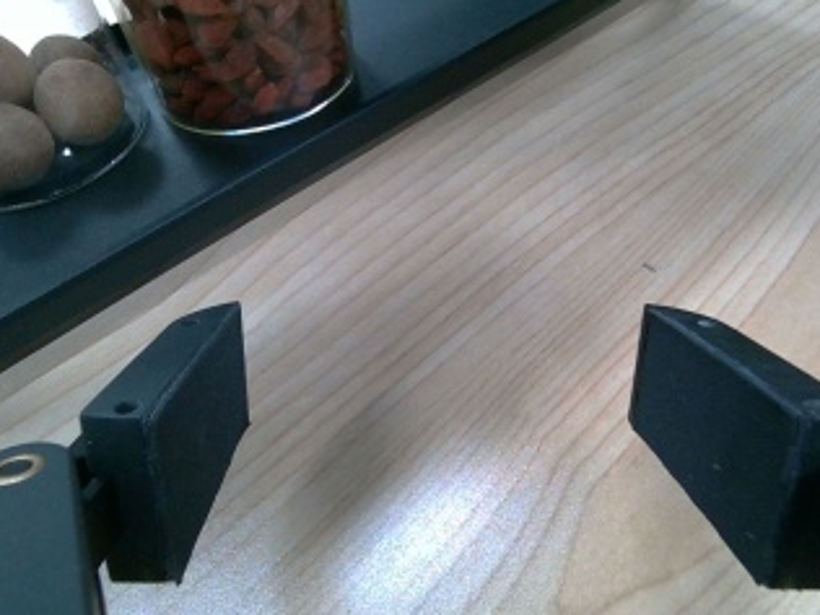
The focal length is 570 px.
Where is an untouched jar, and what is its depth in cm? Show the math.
Pixel: (242, 50)
Endpoints: (146, 63), (349, 63)
Apparent size = 349 − 146 = 203 px
Physical size ≈ 5.7 cm
Distance from the camera = focal length × physical size ÷ apparent size = 570 × 5.7 ÷ 203 = 16.0 cm
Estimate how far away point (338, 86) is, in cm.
17.1
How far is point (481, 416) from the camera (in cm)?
12.3
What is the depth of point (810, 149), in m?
0.165
